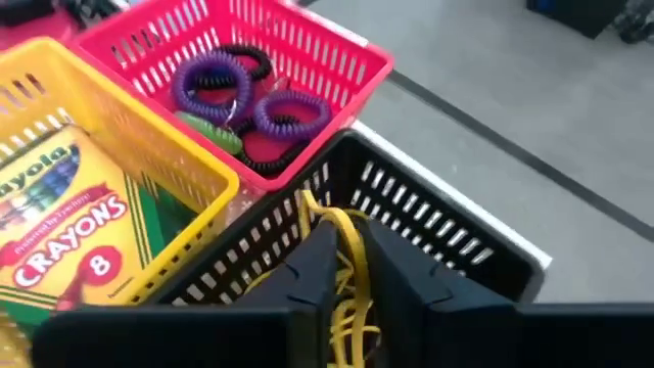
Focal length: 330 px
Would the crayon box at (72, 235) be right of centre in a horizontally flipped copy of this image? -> yes
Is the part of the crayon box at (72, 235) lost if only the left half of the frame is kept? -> no
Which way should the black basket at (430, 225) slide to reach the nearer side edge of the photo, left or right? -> right
